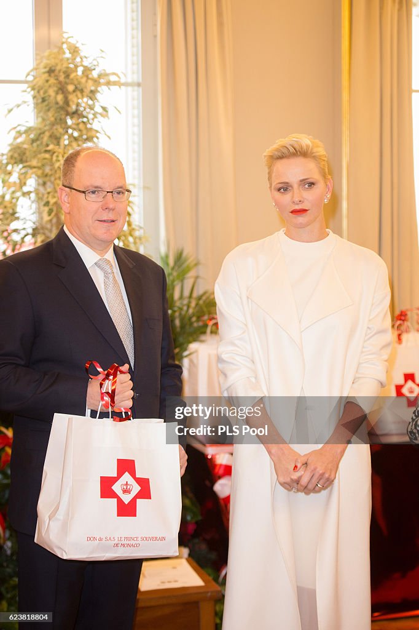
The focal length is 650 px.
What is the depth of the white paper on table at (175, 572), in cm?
250.2
